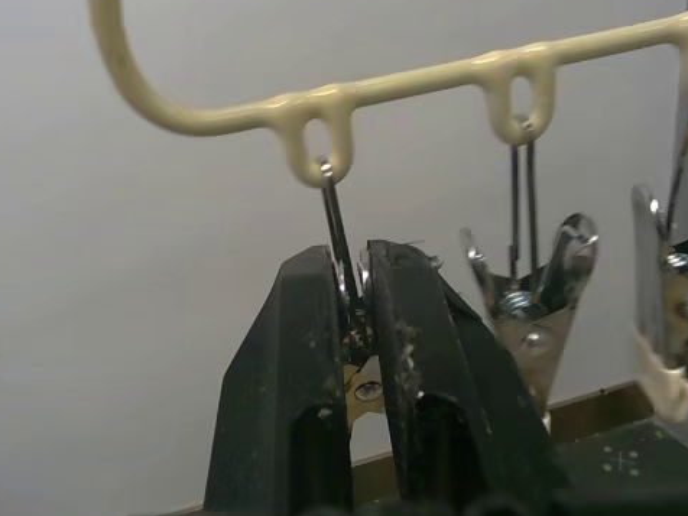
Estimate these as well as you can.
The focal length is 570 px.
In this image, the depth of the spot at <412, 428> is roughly 0.068 meters.
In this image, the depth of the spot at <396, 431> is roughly 0.073 meters.
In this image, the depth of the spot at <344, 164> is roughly 0.117 meters.
